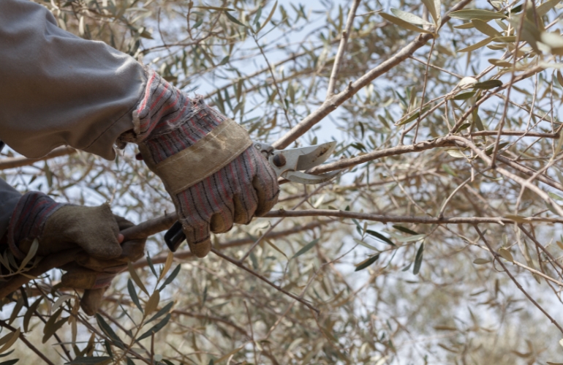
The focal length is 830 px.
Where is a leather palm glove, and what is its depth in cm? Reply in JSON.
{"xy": [201, 163], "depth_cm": 83.7}
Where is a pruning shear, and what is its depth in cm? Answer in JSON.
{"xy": [281, 169], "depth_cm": 87.7}
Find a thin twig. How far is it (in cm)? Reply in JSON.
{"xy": [264, 279], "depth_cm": 92.0}
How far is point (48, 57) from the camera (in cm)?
79.7
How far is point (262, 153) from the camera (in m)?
0.885
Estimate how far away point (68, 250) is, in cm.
89.3
